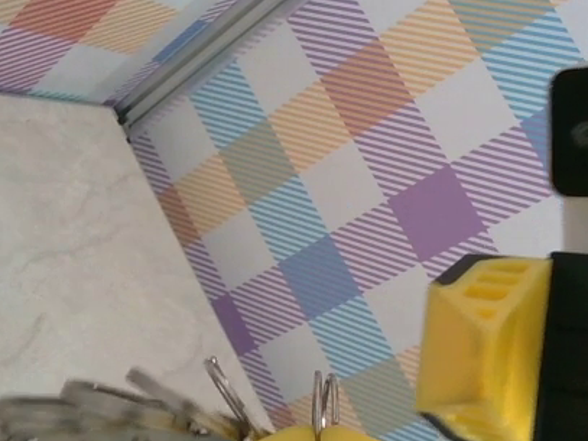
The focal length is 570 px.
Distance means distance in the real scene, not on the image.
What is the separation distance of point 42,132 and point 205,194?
234 mm

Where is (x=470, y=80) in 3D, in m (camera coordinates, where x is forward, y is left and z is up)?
(0.647, -0.202, 0.160)

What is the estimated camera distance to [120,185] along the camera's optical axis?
2.325 feet

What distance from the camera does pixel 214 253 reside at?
2.660 feet

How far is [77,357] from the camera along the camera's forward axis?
0.529 meters

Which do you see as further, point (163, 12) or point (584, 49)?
point (163, 12)

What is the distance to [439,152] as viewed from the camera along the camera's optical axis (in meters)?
0.669

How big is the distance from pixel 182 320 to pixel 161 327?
0.124ft

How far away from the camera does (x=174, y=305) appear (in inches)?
26.56

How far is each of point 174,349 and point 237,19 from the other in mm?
414

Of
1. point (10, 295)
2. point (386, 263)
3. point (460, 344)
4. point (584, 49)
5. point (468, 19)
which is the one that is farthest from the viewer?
point (386, 263)

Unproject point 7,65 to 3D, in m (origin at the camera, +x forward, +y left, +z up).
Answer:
(0.615, 0.302, 0.163)

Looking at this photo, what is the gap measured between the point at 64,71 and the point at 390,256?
44.8 centimetres

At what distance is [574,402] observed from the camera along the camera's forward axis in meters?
0.169

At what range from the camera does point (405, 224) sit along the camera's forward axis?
0.695 meters

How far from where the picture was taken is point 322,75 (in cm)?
72.1

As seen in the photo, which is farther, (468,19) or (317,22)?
(317,22)

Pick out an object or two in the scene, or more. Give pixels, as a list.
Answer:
- keyring (230, 394)
